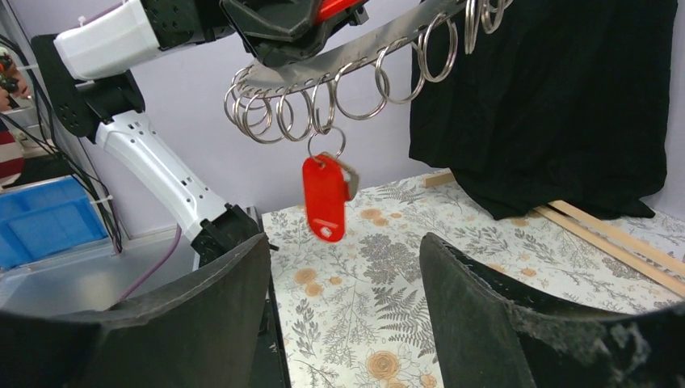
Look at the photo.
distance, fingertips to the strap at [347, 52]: 0.077 m
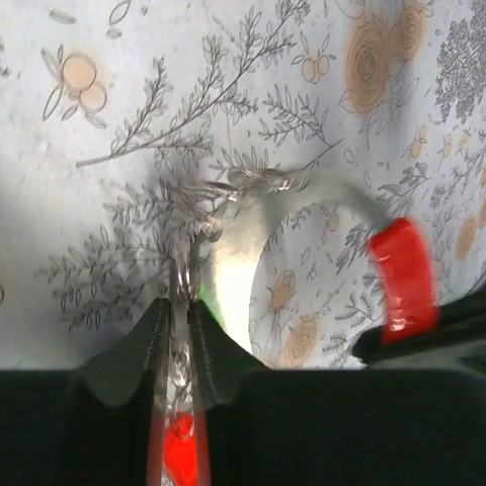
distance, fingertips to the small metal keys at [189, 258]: 0.021 m
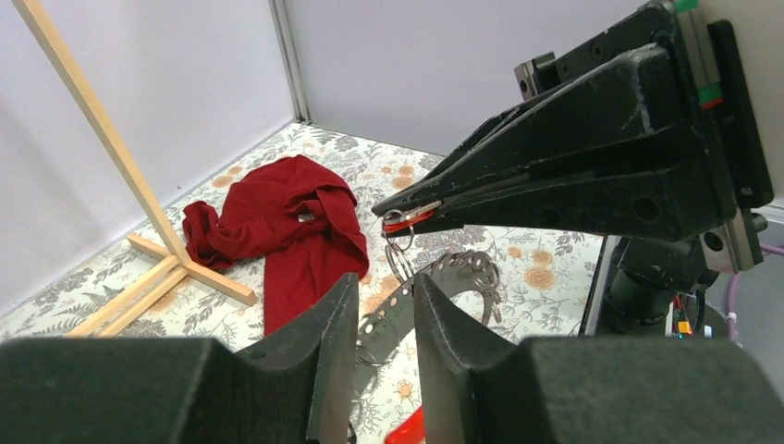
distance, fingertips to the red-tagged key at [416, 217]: 0.029 m
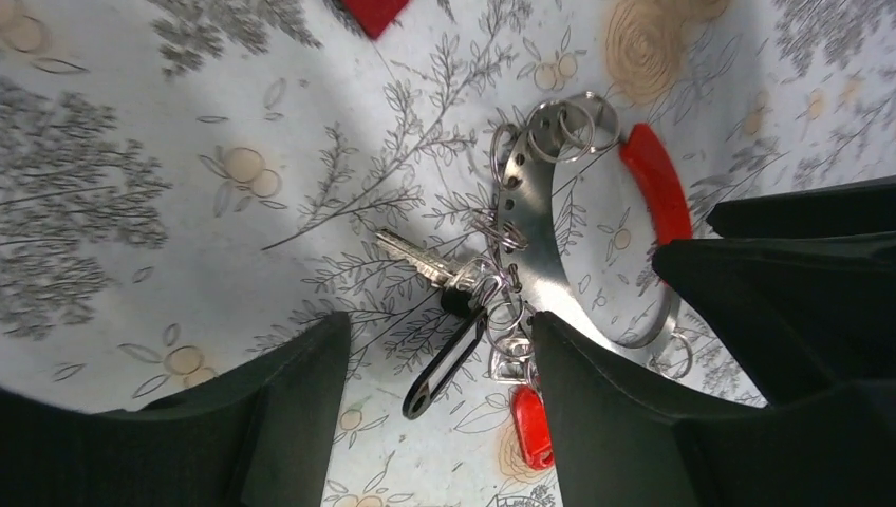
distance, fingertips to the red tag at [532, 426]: 0.082 m
